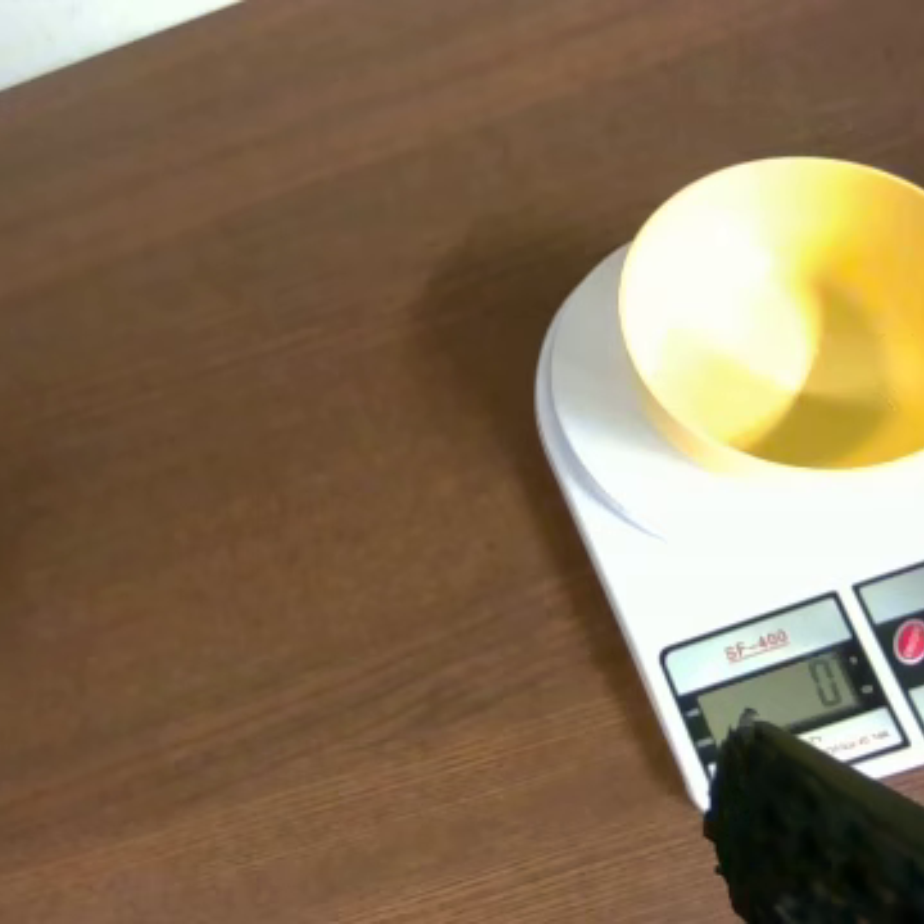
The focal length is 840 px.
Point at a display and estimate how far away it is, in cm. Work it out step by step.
Pixel: (804, 691)
Opposite edges: (707, 723), (846, 677)
Size in the image = sqrt((846 - 707)**2 + (723 - 677)**2) = 146 px
Physical size ~ 5.1 cm
Depth = focal length * physical size / size in the image = 840 * 5.1 / 146 = 29.3 cm
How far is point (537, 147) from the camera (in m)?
0.42
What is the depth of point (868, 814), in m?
0.07
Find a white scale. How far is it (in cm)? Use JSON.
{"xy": [861, 604], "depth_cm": 29.6}
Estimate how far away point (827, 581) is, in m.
0.30
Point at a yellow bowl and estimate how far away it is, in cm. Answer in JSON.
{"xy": [814, 304], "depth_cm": 31.7}
